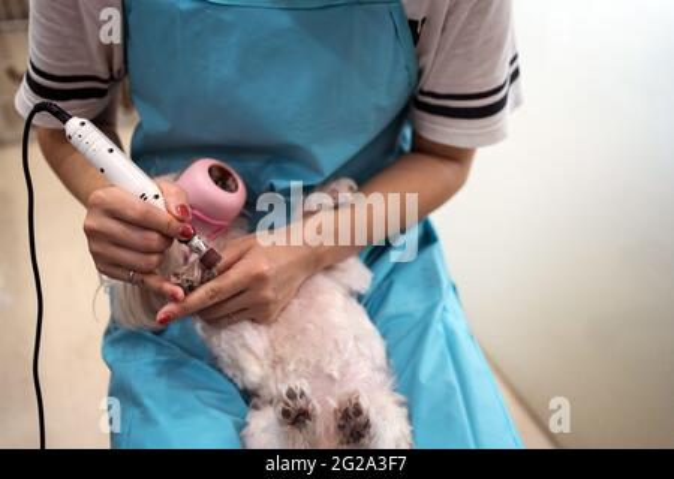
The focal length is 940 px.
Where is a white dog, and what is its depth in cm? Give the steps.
Location: (298, 359)
Edge pixels: (116, 285), (409, 425)
Size in pixels = √((409 - 116)² + (425 - 285)²) = 325 px
Actual size ≈ 32.8 cm
Depth = focal length × actual size / size in pixels = 940 × 32.8 / 325 = 94.9 cm
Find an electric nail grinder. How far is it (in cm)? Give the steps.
Location: (128, 174)
Edge pixels: (60, 113), (220, 258)
Size in pixels = √((220 - 60)² + (258 - 113)²) = 216 px
Actual size ≈ 18.5 cm
Depth = focal length × actual size / size in pixels = 940 × 18.5 / 216 = 80.5 cm
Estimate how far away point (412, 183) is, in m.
0.976
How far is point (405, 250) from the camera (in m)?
1.034
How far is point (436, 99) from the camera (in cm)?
92.9
